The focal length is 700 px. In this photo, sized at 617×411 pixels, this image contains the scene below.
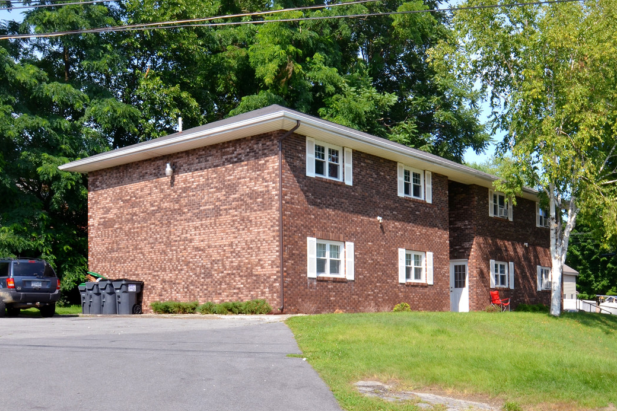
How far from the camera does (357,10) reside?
41.2 metres

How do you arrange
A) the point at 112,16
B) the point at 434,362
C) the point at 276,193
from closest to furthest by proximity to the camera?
the point at 434,362 → the point at 276,193 → the point at 112,16

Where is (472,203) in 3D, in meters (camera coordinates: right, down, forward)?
(6.94, -0.10, 29.43)

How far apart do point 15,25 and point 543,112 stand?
80.9ft

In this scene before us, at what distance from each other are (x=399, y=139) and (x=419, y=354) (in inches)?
1118

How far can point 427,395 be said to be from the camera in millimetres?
10068

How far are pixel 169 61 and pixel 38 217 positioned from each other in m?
12.9

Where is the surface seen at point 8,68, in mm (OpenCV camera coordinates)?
(-12778, -5828, 29623)

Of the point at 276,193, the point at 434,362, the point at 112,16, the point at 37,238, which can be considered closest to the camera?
the point at 434,362

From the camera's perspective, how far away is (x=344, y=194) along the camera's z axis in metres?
22.7

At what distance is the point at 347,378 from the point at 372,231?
13.3 metres

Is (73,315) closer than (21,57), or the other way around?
(73,315)

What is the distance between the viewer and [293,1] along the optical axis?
140 feet

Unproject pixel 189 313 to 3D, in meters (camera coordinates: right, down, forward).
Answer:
(-3.76, 3.42, 22.03)

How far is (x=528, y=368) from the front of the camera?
11.6 meters

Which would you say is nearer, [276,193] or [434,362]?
[434,362]

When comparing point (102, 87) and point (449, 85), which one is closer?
point (102, 87)

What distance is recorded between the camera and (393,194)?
2481 cm

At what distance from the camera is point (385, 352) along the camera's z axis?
12560mm

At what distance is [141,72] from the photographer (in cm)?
3717

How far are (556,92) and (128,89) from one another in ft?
71.7

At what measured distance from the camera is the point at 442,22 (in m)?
47.7

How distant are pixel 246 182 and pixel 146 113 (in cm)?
1492
